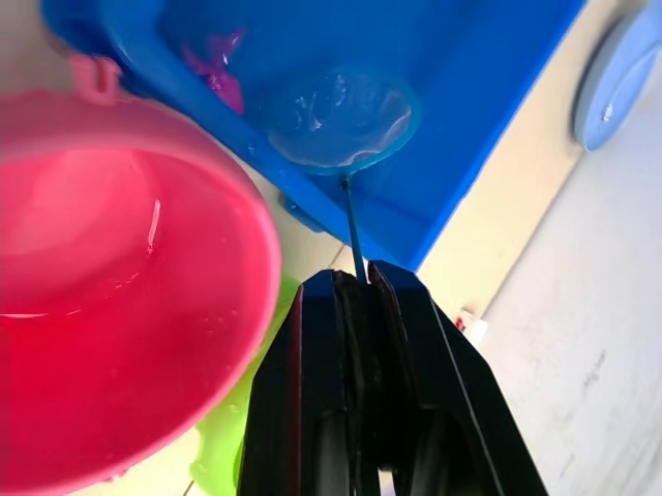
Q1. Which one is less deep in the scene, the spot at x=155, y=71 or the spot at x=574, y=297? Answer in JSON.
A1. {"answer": "spot at x=155, y=71"}

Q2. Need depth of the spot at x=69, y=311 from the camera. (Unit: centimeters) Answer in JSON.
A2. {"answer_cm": 16.9}

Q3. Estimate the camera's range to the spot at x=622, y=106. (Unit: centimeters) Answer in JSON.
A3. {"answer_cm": 59.8}

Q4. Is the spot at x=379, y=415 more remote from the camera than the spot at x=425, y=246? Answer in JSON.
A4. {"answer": false}

